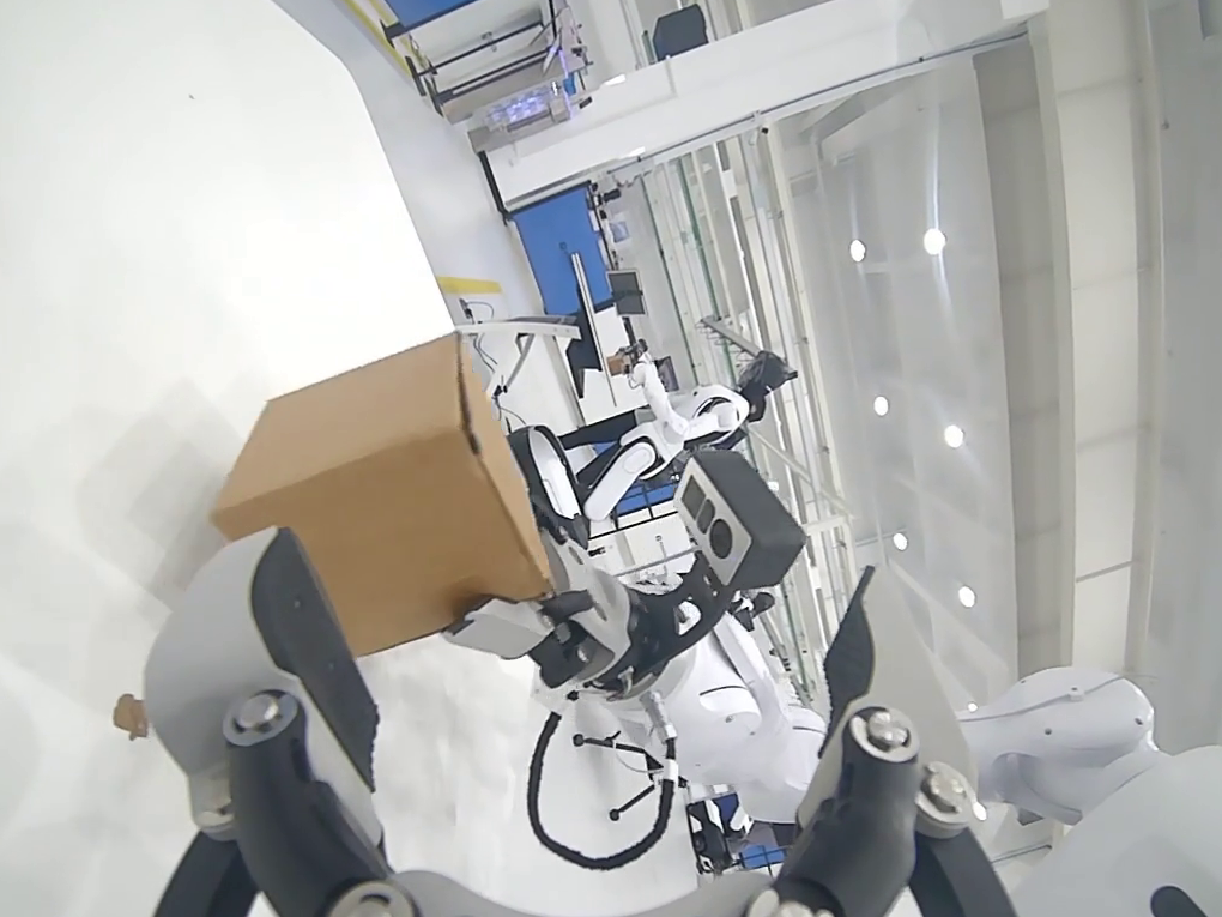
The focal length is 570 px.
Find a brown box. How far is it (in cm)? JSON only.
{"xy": [389, 468], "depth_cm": 17.8}
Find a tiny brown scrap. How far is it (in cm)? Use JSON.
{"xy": [128, 715], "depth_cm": 16.3}
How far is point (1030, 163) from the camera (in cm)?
362.9
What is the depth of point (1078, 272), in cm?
348.7
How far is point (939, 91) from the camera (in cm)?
393.7
